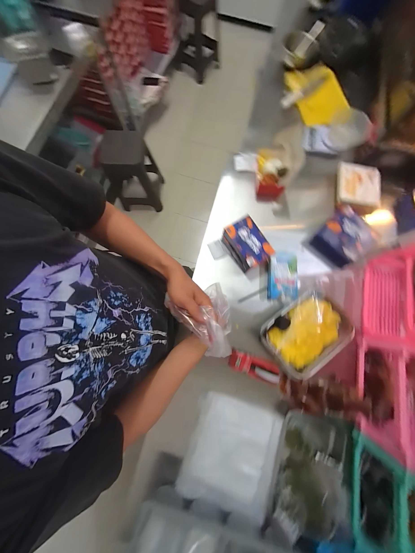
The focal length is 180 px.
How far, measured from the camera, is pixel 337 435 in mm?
609

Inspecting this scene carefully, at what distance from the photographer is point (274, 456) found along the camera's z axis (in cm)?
57.9

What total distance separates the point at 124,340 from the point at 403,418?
0.837m

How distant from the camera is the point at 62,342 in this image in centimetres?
19.4

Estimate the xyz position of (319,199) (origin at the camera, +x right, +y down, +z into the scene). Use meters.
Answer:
(0.681, -0.465, 1.074)

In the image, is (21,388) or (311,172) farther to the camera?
(311,172)

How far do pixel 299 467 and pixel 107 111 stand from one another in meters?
2.537

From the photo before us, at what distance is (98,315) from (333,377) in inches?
34.68

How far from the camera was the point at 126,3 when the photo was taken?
1.426 meters

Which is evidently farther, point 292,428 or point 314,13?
point 314,13

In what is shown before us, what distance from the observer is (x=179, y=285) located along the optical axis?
36.6 centimetres

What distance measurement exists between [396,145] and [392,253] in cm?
43.4

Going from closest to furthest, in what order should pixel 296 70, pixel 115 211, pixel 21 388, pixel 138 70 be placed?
1. pixel 21 388
2. pixel 115 211
3. pixel 296 70
4. pixel 138 70

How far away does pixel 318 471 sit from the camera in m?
0.569

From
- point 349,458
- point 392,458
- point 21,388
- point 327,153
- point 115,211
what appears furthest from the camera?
point 327,153

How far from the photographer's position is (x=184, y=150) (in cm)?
202.7

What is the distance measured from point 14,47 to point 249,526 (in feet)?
6.797

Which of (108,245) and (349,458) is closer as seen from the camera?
(108,245)

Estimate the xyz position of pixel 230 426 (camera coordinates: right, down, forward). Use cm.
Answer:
(7.8, 51.2, 60.4)

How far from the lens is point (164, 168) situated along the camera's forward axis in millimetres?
1976

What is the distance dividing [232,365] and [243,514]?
417 millimetres

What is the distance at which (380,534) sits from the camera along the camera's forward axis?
52.2 cm

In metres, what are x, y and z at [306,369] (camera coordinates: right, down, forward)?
(0.334, 0.315, 0.599)
